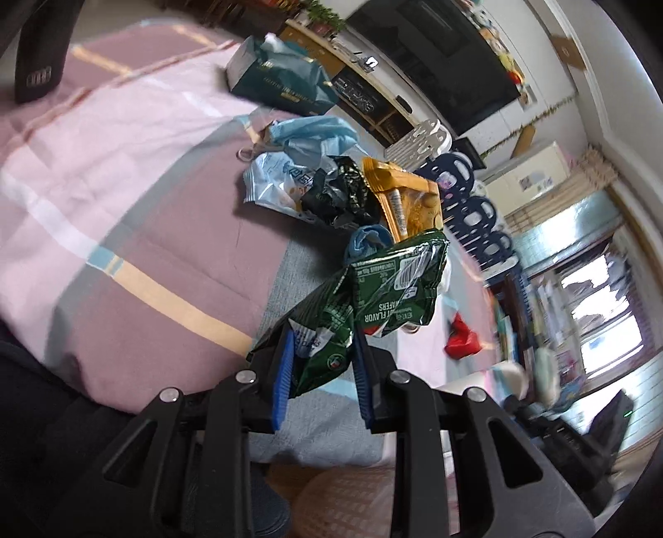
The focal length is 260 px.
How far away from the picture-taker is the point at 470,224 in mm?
1600

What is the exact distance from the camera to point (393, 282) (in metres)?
0.127

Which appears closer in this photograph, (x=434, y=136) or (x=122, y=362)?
(x=122, y=362)

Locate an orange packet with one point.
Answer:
(407, 198)

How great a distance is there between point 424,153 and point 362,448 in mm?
1689

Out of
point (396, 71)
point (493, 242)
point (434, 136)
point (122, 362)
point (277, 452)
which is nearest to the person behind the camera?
point (122, 362)

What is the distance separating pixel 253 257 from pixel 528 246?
129.36 inches

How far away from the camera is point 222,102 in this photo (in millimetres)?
244

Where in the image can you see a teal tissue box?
[278,79]

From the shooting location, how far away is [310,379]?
0.343ft

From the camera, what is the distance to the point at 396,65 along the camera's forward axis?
176.5cm

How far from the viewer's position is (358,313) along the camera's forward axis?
11.7 cm

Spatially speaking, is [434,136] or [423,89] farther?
[423,89]

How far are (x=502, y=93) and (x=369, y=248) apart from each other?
287.7 centimetres

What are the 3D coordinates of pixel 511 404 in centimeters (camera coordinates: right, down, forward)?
(18.0, 13.0, 16.2)

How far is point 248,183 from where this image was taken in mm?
205

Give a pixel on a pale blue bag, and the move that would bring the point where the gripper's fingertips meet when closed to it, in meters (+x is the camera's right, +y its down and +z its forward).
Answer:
(306,136), offset (-0.013, -0.163, 0.098)

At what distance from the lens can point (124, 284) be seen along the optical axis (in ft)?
0.390

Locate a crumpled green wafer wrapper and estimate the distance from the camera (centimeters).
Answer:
(385, 286), 12.4 centimeters

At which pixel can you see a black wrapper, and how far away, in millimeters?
[339, 194], 212 millimeters

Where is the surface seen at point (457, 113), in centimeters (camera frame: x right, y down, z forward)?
(140.3, -156.4, 198.4)

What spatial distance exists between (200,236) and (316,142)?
0.471ft
